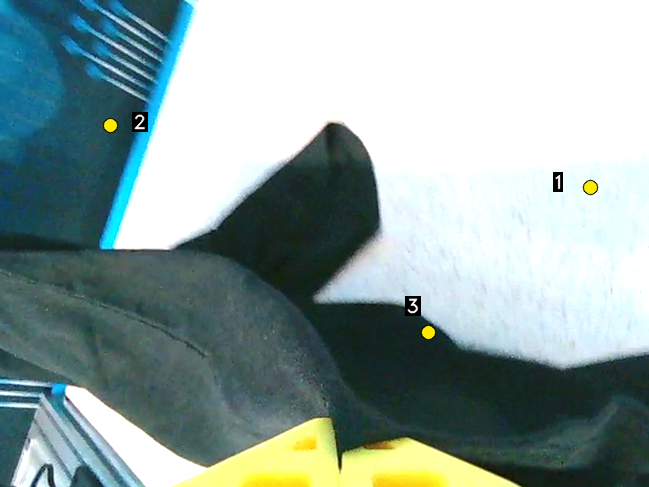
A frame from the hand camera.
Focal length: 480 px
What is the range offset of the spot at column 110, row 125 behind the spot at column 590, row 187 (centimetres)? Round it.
50
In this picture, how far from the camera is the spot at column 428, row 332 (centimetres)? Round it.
33
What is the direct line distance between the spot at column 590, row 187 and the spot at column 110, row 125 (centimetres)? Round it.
73
